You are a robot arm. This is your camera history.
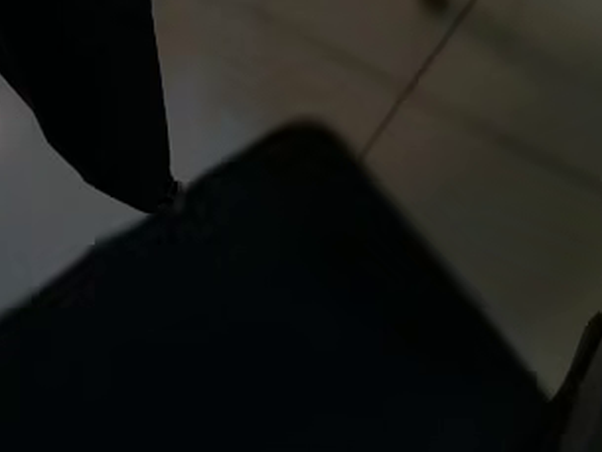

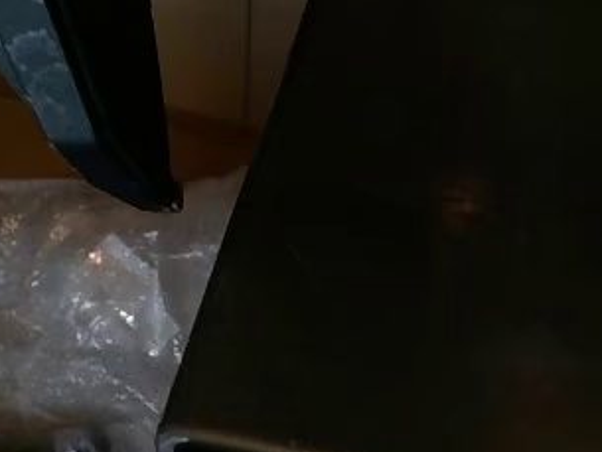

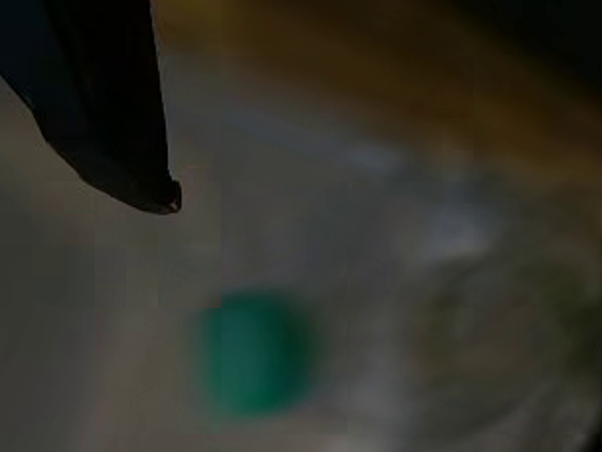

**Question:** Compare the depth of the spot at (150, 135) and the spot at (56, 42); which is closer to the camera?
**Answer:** spot at (56, 42)

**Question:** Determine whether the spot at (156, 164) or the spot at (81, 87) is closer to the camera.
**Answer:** spot at (81, 87)

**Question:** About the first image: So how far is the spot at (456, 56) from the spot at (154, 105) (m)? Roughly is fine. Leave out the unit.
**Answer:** 0.72

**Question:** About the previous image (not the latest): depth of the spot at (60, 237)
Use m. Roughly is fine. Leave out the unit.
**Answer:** 0.89

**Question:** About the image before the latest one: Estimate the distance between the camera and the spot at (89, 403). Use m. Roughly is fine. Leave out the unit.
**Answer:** 0.91

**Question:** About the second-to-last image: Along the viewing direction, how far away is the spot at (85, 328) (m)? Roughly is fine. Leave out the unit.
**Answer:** 0.89

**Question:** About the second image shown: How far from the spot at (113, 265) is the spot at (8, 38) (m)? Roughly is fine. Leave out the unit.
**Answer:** 0.83

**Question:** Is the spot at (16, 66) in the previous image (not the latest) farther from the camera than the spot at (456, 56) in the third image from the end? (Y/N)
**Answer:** N.

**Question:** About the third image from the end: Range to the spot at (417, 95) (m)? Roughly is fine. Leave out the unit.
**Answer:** 0.79

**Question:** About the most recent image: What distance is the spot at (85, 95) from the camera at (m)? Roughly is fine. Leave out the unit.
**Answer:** 0.08

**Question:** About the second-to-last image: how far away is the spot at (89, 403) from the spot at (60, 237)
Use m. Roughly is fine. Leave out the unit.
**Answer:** 0.19

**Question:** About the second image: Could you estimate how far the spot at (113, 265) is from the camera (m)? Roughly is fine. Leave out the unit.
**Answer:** 0.88

